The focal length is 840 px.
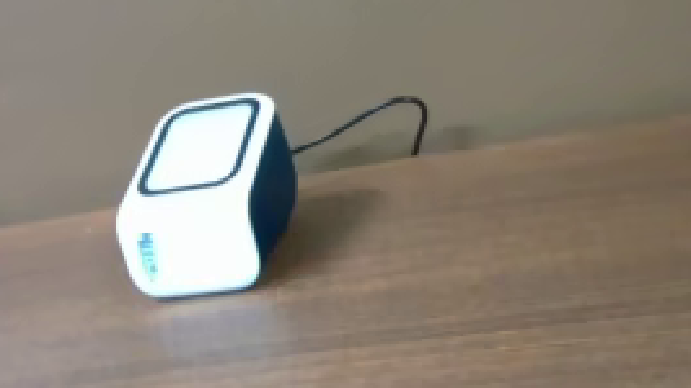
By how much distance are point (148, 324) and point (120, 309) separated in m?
0.04

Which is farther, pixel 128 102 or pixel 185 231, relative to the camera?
pixel 128 102

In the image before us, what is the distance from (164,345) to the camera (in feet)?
1.69

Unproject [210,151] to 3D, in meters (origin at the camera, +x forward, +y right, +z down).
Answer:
(0.563, -0.083, -0.028)

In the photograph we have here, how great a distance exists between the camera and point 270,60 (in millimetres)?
646

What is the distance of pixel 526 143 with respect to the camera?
24.19 inches

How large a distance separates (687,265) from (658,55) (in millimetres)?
210

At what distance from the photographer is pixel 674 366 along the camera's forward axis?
0.36 metres

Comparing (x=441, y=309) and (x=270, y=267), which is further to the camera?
(x=270, y=267)

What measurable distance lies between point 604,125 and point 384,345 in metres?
0.27

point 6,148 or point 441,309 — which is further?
point 6,148

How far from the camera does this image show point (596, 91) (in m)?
0.60

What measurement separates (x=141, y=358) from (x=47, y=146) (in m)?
0.29

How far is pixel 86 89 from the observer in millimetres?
694

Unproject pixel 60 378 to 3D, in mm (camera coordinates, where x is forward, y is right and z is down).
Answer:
(514, -156, 104)

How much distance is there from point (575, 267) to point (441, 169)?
18.4 centimetres

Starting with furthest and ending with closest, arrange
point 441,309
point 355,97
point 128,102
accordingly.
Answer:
point 128,102 → point 355,97 → point 441,309

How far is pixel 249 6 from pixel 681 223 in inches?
13.64

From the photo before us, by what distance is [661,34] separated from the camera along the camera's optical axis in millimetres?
568

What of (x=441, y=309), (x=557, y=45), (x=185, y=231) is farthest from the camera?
(x=557, y=45)

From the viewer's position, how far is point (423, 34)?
1.999 feet

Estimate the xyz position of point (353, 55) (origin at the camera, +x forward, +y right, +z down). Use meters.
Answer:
(0.630, 0.008, -0.103)

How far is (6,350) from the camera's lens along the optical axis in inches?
22.27
